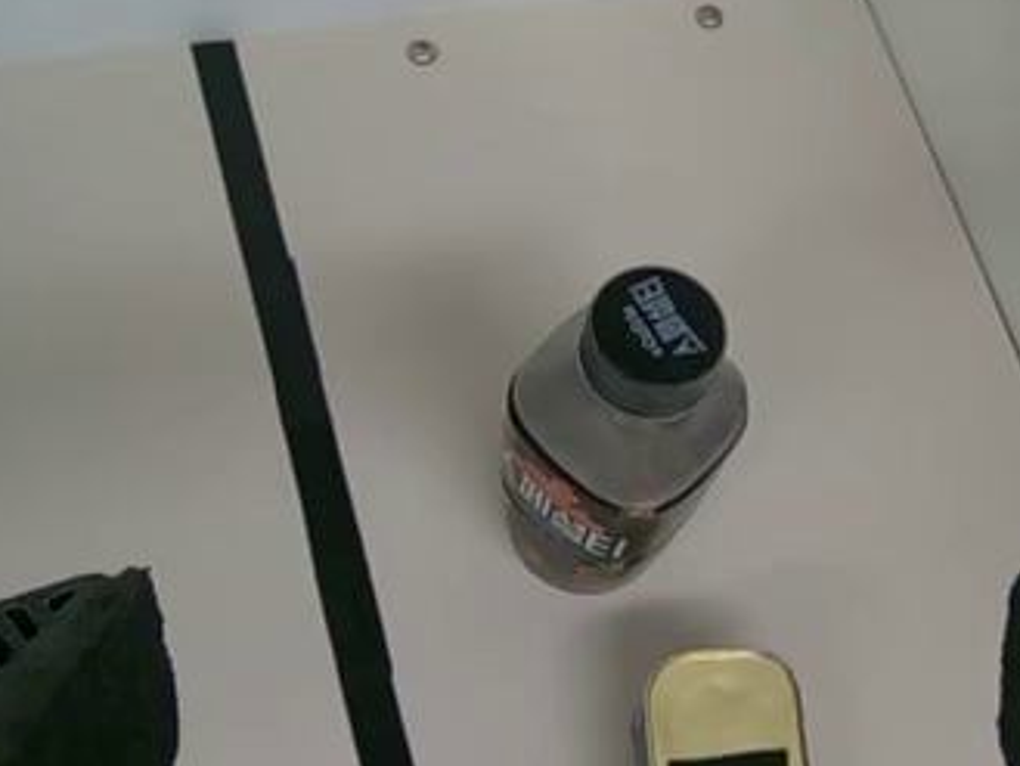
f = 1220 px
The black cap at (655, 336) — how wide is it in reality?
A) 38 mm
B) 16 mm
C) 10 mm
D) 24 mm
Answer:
A
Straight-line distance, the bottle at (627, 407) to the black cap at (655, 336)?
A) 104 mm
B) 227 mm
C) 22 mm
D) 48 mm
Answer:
C
